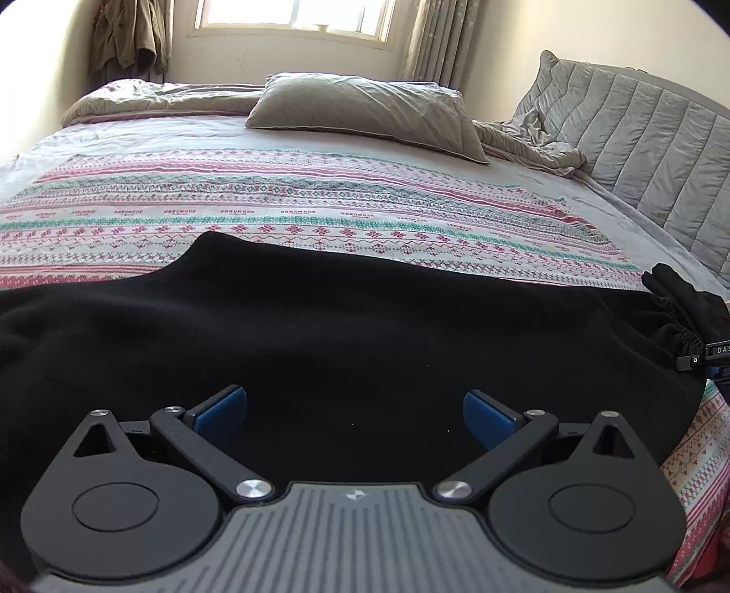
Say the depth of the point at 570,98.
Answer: 109.6 centimetres
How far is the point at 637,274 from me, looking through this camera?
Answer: 45.1 centimetres
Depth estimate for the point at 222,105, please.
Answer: 84.6 centimetres
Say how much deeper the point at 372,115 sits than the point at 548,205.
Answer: 14.9 centimetres
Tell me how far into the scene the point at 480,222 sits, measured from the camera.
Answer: 44.3 centimetres
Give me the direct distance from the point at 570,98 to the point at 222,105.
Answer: 145.0 centimetres
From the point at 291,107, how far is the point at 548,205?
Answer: 64.2 centimetres
